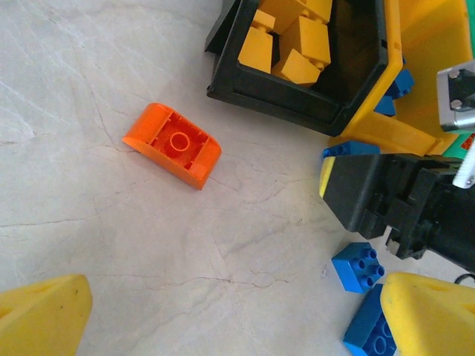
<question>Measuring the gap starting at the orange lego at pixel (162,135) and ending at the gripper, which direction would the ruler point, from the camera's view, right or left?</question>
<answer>Right.</answer>
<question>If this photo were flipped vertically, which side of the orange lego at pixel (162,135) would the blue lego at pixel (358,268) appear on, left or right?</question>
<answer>Right.</answer>
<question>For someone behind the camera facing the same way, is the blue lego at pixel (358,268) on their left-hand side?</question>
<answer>No.</answer>
